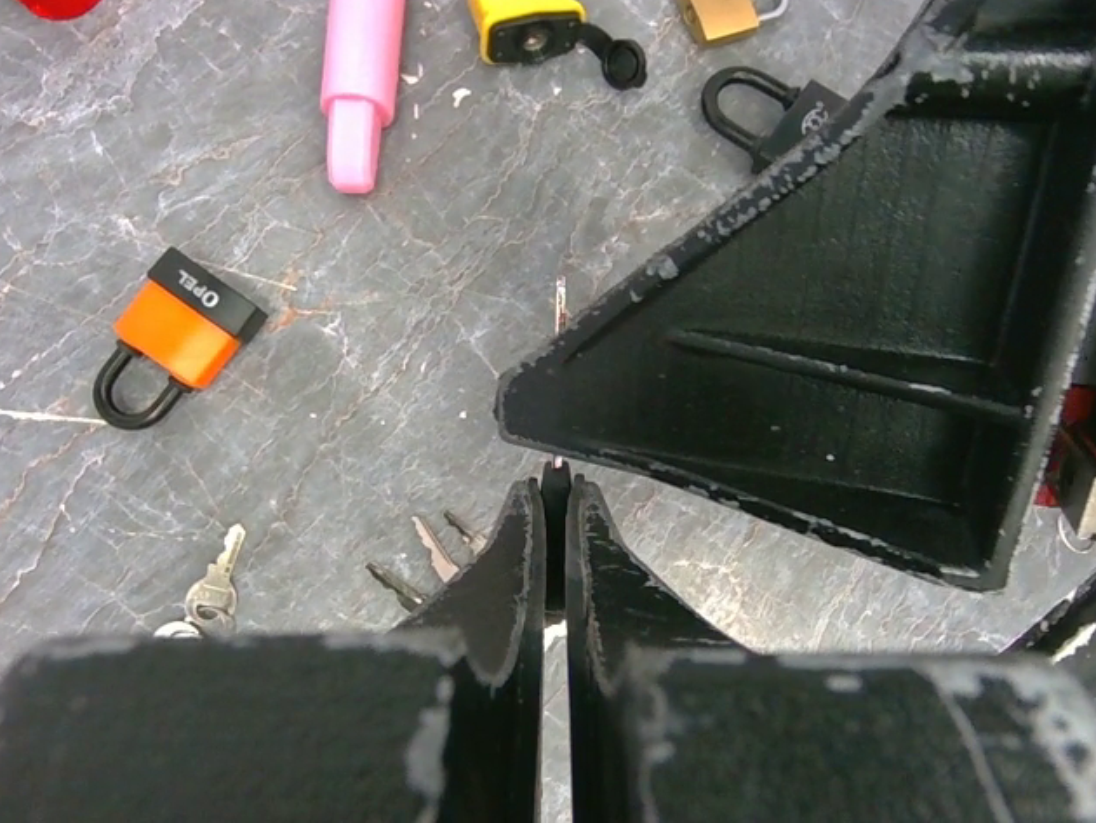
Input: If the items were numbered upward starting from the bottom of the picture, which of the key at x=213, y=592 or the orange padlock at x=187, y=322 gets the larger number?
Output: the orange padlock
Input: From the middle of the image, which direction, right or left, should a sideways sweep go so that it reaches the border having never met the key at x=213, y=592?
Output: right
